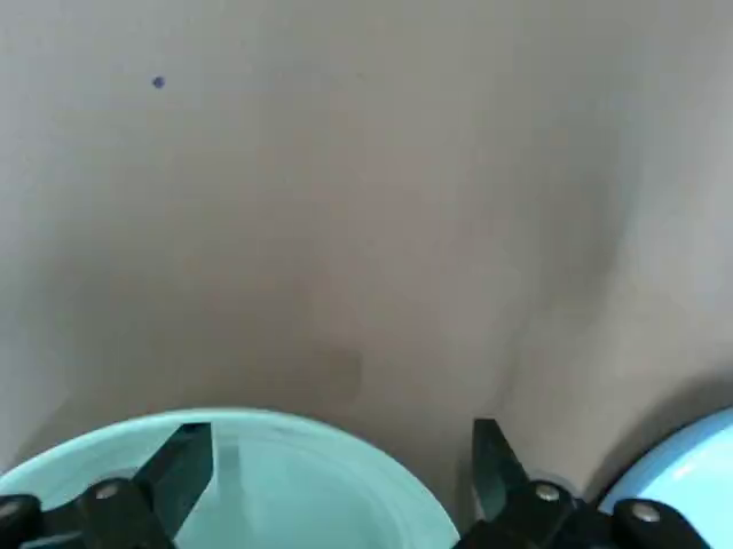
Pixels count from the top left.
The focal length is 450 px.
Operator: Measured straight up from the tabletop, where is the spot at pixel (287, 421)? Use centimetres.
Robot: Approx. 2.0 cm
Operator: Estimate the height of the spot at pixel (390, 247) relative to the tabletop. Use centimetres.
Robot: Approx. 0.0 cm
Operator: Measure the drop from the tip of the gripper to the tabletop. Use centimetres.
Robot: Approx. 1.7 cm
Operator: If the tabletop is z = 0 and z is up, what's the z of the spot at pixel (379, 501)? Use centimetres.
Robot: Approx. 1.9 cm
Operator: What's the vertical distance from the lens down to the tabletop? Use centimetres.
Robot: Approx. 15.6 cm
